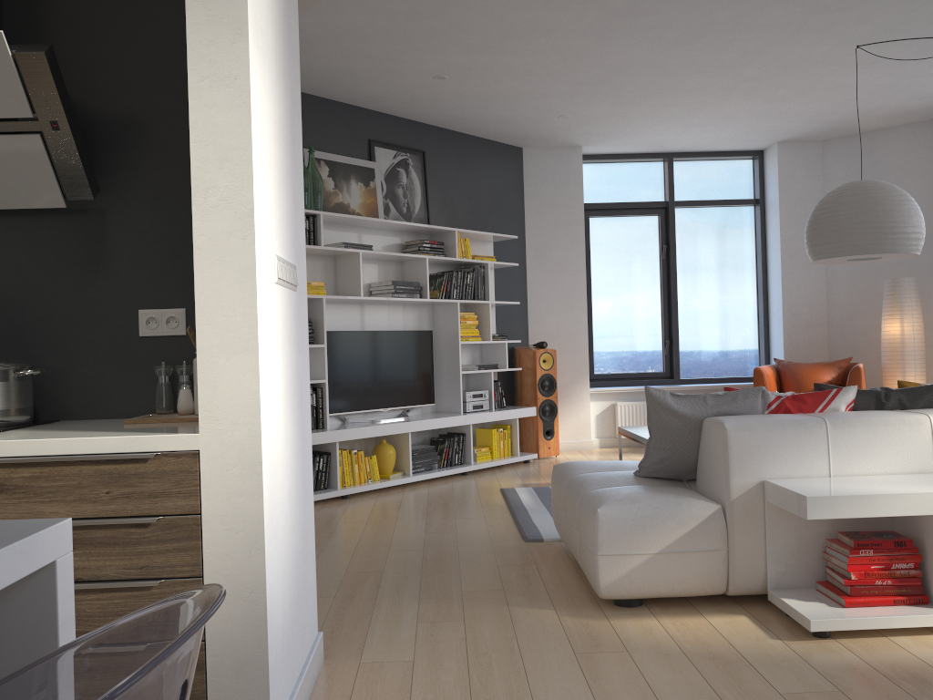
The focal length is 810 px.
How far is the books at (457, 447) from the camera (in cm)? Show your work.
Opposite edges: (456, 433), (456, 465)
Actual size ≈ 27.4 cm
Apparent size = 465 - 433 = 32 px
Distance = focal length · actual size / apparent size = 810 · 27.4 / 32 = 693.6 cm
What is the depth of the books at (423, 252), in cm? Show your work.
Opposite edges: (402, 251), (444, 254)
Actual size ≈ 34.8 cm
Apparent size = √((444 - 402)² + (254 - 251)²) = 42 px
Distance = focal length · actual size / apparent size = 810 · 34.8 / 42 = 671.1 cm
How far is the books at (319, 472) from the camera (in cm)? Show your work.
Opposite edges: (319, 452), (318, 489)
Actual size ≈ 26.4 cm
Apparent size = √((319 - 318)² + (489 - 452)²) = 37 px
Distance = focal length · actual size / apparent size = 810 · 26.4 / 37 = 577.9 cm
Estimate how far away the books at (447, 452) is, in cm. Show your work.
Opposite edges: (448, 437), (447, 467)
Actual size ≈ 24.5 cm
Apparent size = √((448 - 447)² + (467 - 437)²) = 30 px
Distance = focal length · actual size / apparent size = 810 · 24.5 / 30 = 661.5 cm
